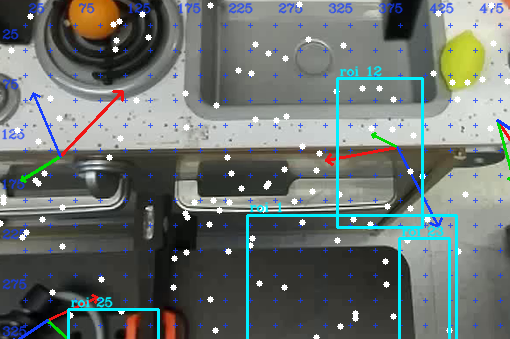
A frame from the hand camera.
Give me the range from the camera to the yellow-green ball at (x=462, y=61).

581 mm

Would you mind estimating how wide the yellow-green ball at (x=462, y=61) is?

42 mm

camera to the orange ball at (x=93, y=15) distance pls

585 mm

